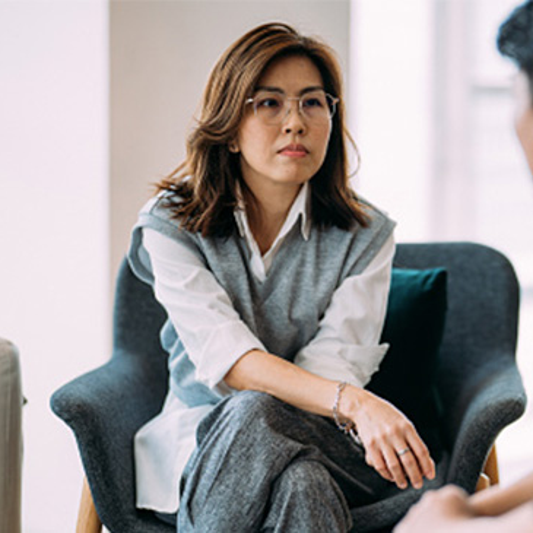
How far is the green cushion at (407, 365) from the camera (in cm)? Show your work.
Endpoints: (439, 268), (436, 463)
Physical size ~ 29.3 cm
Apparent size = sqrt((439 - 436)**2 + (463 - 268)**2) = 195 px
Focal length ~ 1910 px
Depth = focal length * physical size / apparent size = 1910 * 29.3 / 195 = 287.0 cm
